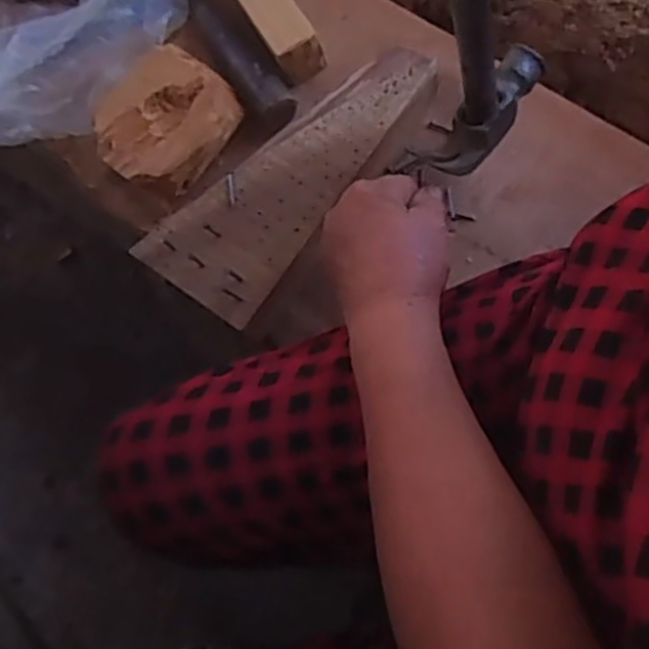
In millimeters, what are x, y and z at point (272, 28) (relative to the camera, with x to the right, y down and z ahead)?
(-39, -227, 571)

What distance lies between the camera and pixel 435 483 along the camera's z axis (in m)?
0.303

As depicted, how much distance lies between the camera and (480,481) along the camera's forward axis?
31.2 cm

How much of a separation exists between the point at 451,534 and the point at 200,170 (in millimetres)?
377

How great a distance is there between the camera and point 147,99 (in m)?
0.577

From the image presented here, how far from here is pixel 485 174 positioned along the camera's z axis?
0.554m

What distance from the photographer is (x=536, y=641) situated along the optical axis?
25.0 centimetres

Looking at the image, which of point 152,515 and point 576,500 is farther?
point 152,515

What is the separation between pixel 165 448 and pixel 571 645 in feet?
0.781

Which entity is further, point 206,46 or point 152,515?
point 206,46

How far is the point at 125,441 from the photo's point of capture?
441 millimetres

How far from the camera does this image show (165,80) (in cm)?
57.4

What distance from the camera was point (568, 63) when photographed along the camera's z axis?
572mm

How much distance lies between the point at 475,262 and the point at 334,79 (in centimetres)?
19.2

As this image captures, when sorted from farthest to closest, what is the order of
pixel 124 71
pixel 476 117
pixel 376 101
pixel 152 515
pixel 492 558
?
pixel 124 71 → pixel 376 101 → pixel 476 117 → pixel 152 515 → pixel 492 558

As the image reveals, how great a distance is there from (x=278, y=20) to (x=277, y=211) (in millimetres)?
155

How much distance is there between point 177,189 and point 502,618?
0.415 metres

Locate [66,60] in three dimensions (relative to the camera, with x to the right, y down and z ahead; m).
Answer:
(-0.187, -0.193, 0.557)

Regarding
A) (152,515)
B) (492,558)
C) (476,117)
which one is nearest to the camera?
(492,558)

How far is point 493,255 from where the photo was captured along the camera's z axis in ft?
1.786

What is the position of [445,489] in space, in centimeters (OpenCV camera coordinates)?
(4.7, 6.3, 30.0)

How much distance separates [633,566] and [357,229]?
25.0 centimetres

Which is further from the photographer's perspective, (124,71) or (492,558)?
(124,71)
